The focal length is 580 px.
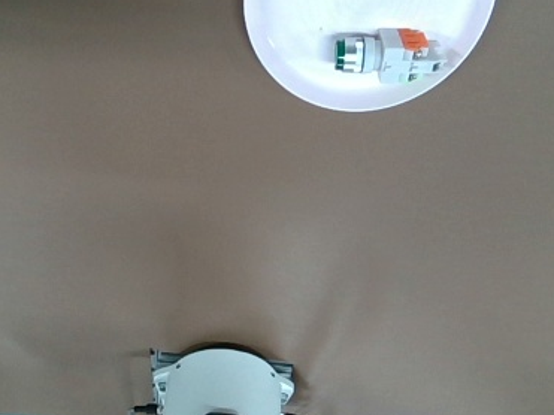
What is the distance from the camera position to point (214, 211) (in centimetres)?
58.8

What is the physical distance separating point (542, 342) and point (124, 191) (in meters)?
0.542

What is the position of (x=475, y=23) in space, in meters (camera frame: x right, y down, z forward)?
(0.152, -0.141, 0.456)

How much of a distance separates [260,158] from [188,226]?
0.374ft

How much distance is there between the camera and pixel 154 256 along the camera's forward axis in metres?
0.628

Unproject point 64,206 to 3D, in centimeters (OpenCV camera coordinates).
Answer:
(-21.8, -0.1, 58.1)

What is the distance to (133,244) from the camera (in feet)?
2.019

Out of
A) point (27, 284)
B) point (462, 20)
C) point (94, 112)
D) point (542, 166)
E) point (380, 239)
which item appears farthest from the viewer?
point (27, 284)

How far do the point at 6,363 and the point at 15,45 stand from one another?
0.481 meters

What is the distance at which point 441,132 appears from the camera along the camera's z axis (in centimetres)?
53.1

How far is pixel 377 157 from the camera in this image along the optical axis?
548 mm

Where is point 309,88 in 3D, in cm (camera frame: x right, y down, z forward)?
(2.7, -9.9, 48.9)

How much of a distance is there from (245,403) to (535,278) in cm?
36.2

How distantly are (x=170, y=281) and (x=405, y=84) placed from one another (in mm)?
340

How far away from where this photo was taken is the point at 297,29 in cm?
46.3

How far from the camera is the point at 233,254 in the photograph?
2.058 ft

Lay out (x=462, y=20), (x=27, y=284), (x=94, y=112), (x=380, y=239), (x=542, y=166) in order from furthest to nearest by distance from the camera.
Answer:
1. (x=27, y=284)
2. (x=380, y=239)
3. (x=542, y=166)
4. (x=94, y=112)
5. (x=462, y=20)

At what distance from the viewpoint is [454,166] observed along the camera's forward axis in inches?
21.90

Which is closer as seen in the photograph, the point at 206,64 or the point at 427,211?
the point at 206,64

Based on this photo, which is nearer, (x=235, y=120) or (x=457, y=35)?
(x=457, y=35)

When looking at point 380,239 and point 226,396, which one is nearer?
point 380,239

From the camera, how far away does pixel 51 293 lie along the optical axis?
0.667m

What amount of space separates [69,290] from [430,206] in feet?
1.366
